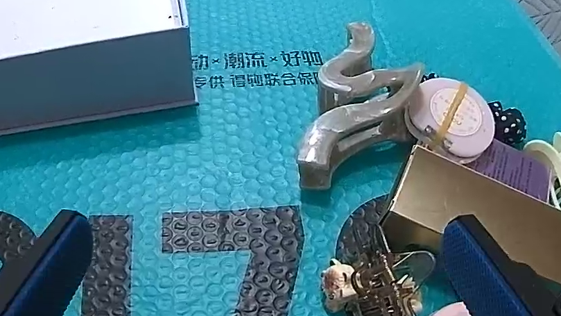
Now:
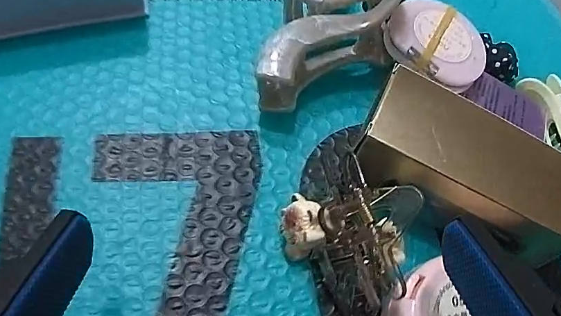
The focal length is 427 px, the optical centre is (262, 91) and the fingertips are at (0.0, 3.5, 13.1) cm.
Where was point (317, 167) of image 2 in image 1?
[350, 234]
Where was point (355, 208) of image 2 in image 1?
[380, 270]
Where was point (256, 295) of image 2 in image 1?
out of view
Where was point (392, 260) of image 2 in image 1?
[411, 310]
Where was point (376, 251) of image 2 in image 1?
[398, 303]
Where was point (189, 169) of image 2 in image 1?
[244, 240]
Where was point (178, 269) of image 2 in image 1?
out of view
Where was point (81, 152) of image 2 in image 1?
[150, 228]
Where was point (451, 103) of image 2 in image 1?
[462, 176]
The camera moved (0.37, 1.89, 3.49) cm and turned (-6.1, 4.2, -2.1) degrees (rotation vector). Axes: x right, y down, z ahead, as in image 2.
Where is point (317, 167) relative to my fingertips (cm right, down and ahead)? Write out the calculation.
In image 1: (350, 234)
Lens distortion: too large to triangulate
Depth by eye ≈ 17.8 cm
Right of the camera = (x − centre x) × depth ÷ focal length = (317 − 262) × 17.8 ÷ 427 = 2.3 cm
Down from the camera = (y − centre y) × depth ÷ focal length = (167 − 91) × 17.8 ÷ 427 = 3.2 cm
From the fingertips = (right, down, depth) − fingertips = (2.3, 3.2, 17.8) − (0.0, 3.5, 13.1) = (2.3, -0.3, 4.7) cm
Is that point where the fingertips would close? no
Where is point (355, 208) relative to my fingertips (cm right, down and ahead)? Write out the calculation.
In image 1: (380, 270)
Lens distortion: too large to triangulate
Depth by eye ≈ 13.3 cm
Right of the camera ≈ 3.0 cm
Down from the camera ≈ 3.8 cm
From the fingertips = (right, down, depth) − fingertips = (3.0, 3.8, 13.3) − (0.0, 3.5, 13.1) = (3.0, 0.3, 0.2) cm
Is that point where the fingertips would close? maybe
